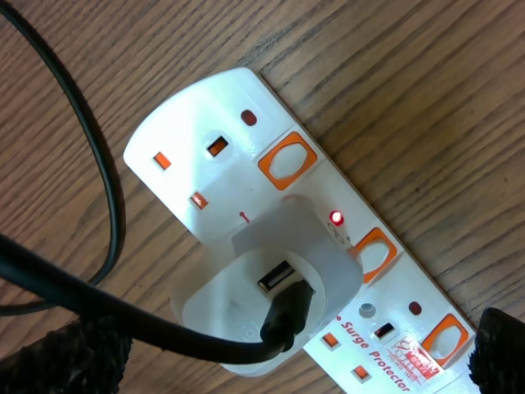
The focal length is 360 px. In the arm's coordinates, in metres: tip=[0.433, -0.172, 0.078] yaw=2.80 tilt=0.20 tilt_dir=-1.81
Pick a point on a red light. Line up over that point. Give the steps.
Red light: at (339, 220)
Spot straight below the gripper: (306, 302)
Error right in the picture ≈ 0.013 m
Error up in the picture ≈ 0.012 m
Picture right, in the arm's axes = (cos(yaw), sin(yaw)) = (cos(2.80), sin(2.80)) = (-0.942, 0.335)
Picture up, in the arm's axes = (-sin(yaw), cos(yaw)) = (-0.335, -0.942)
Move = error right × picture right + error up × picture up = 0.013 × (-0.942, 0.335) + 0.012 × (-0.335, -0.942) = (-0.016, -0.007) m
New position = tip + move = (0.433, -0.172) + (-0.016, -0.007) = (0.417, -0.179) m
Distance to move = √((-0.016)² + (-0.007)²) = 0.017 m
Lined up already (within 0.02 m)? 0.017 < 0.02, so yes
